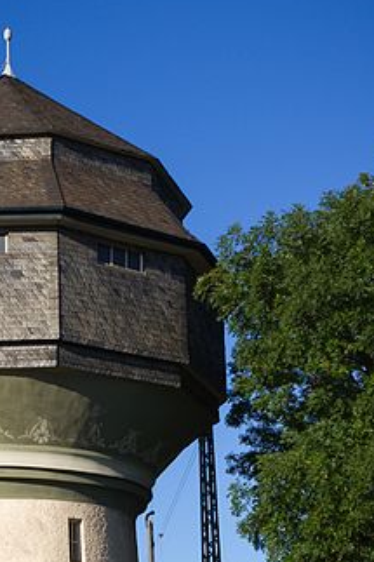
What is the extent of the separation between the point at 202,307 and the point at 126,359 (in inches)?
142

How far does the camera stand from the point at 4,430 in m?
28.0

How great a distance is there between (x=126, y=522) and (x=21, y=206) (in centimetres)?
722

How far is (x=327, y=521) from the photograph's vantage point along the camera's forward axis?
24200 mm

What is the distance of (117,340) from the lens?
28.6 m

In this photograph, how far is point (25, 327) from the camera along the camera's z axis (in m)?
27.6

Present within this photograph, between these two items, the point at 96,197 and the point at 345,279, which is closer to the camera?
the point at 345,279

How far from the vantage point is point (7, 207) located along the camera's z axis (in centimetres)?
2842

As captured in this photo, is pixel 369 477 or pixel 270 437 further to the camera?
pixel 270 437

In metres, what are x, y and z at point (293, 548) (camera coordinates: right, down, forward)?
(1.92, 4.83, 25.15)

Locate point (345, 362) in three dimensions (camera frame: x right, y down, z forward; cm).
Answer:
(292, 151, 2597)

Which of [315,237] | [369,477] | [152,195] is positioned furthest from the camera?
[152,195]

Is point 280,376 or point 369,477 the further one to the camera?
point 280,376

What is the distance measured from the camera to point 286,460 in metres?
24.9

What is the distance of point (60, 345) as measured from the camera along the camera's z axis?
1084 inches

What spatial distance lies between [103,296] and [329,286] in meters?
5.60

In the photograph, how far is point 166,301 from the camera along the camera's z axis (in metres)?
30.2

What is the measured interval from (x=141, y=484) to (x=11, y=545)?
365cm

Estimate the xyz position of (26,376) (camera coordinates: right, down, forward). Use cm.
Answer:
(-316, 189, 2766)

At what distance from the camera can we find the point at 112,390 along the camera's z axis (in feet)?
93.8

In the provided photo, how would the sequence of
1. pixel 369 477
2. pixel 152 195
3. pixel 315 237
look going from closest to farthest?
pixel 369 477 < pixel 315 237 < pixel 152 195

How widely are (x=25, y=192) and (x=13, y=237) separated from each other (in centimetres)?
106

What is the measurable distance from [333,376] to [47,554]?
7160 millimetres
